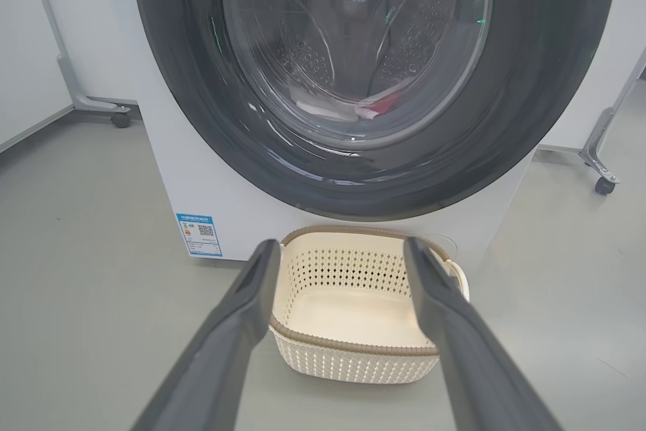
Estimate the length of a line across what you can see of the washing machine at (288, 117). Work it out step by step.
True span ≈ 53.6 cm
Edges: (143, 117), (557, 117)
Span in pixels = 557 - 143 = 414 px
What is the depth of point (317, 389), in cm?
48.8
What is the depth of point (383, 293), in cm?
62.7
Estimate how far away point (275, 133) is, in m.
0.44
